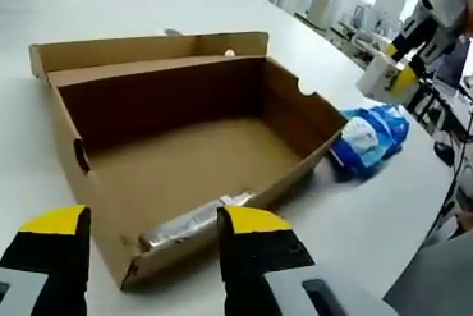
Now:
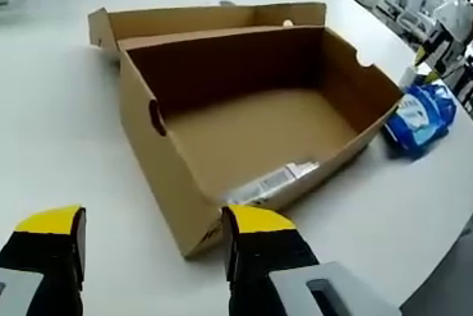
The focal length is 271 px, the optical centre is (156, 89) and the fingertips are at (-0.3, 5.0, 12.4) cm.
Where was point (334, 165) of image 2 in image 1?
[273, 194]
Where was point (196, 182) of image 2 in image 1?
[114, 219]
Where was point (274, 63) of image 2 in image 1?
[212, 94]
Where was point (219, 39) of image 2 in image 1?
[153, 73]
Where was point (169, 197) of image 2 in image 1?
[98, 231]
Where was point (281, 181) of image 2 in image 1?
[213, 213]
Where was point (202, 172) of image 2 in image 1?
[124, 211]
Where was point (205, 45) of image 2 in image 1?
[139, 79]
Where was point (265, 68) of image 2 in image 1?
[203, 99]
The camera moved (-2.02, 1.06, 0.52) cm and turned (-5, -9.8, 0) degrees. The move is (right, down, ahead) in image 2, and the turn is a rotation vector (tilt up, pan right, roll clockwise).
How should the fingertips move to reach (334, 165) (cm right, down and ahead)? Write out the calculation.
Match in image 1: (273, 194)
Lens distortion: too large to triangulate
Depth ≈ 20.5 cm
Right of the camera ≈ 16.6 cm
Down from the camera ≈ 7.1 cm
Offset = (right, down, depth) − fingertips = (16.6, 7.1, 20.5) − (-0.3, 5.0, 12.4) = (16.9, 2.1, 8.1) cm
If I closed now, would that point be between the fingertips? no
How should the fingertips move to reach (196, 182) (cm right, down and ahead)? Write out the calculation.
Match in image 1: (114, 219)
Lens distortion: too large to triangulate
Depth ≈ 13.8 cm
Right of the camera ≈ 2.1 cm
Down from the camera ≈ 5.0 cm
Offset = (right, down, depth) − fingertips = (2.1, 5.0, 13.8) − (-0.3, 5.0, 12.4) = (2.4, 0.0, 1.4) cm
If I closed now, would that point be between the fingertips? maybe
